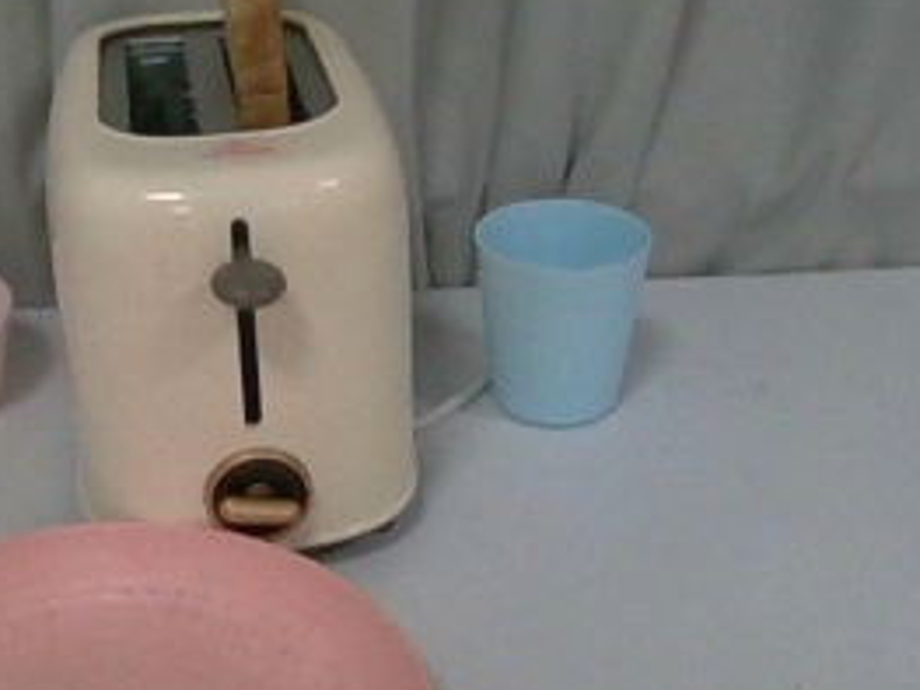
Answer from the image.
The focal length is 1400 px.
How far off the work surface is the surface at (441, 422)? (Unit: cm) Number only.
0.0
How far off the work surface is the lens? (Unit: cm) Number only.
33.9
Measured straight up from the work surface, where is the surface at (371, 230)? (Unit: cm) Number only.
14.1
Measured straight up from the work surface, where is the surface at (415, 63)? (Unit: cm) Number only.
13.8
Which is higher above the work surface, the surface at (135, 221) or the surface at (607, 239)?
surface at (135, 221)
